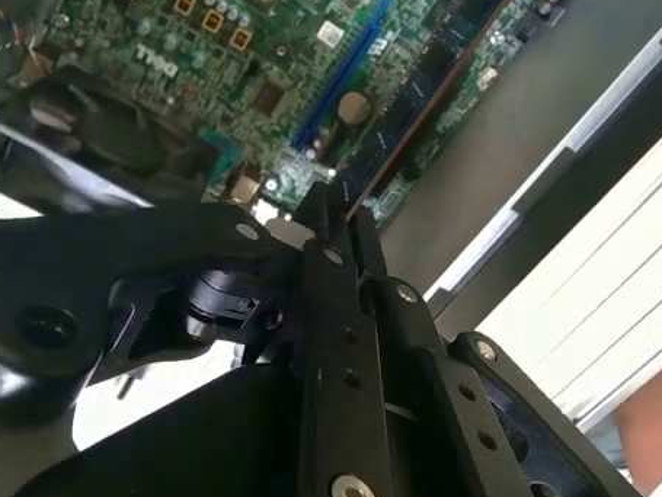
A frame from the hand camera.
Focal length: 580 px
> What is the true 3D distance from the point at (272, 381) to the point at (658, 362)?
51.7 cm.
> How long would a straight line from the point at (370, 138) to the point at (105, 471) be?
11.8 cm.
> Depth reading at the point at (658, 362)?
50.5 cm.
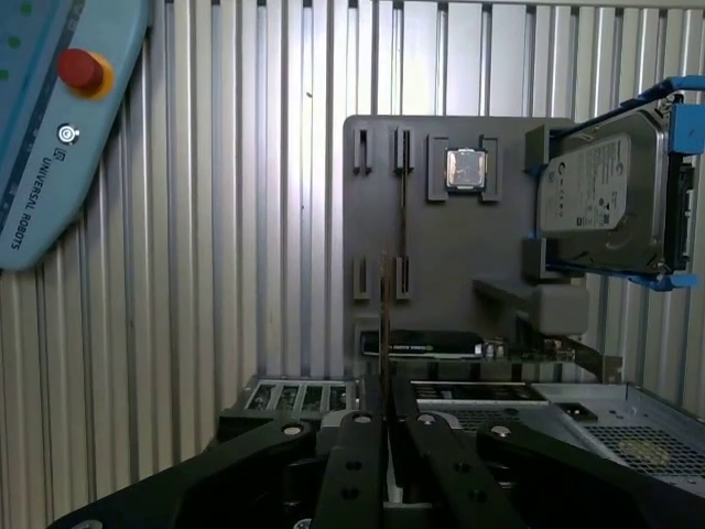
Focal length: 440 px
> What is the true 3D distance from the point at (494, 68) to the point at (242, 293)?
30.2 cm.
> How long would a straight line from the point at (262, 494) to the point at (312, 128) be?
33.6 cm.
> Depth reading at the point at (430, 353)?
32.2 cm.
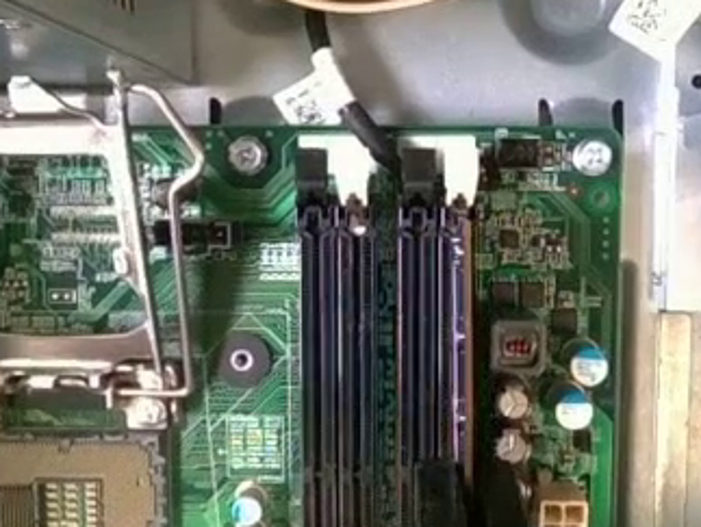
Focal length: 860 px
> What is the true 3D distance from the point at (94, 478) to the point at (450, 415)?
8.0 cm.
> How long would a straight line from the point at (424, 126) to the point at (656, 371) be?
7.7 cm.
> Depth reading at the point at (235, 74)?
18.9 cm.
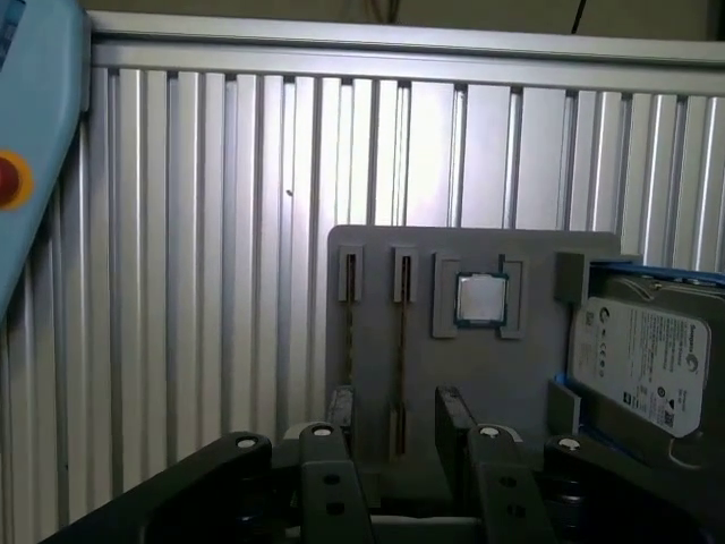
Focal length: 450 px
> What is the true 3D distance from the point at (688, 166) to the point at (78, 224)?
43.6 cm.
> How long would a straight line from the point at (590, 372) to the point at (419, 379) be?
11.1 cm.
> Depth reading at the point at (708, 263)?
32.4 cm.
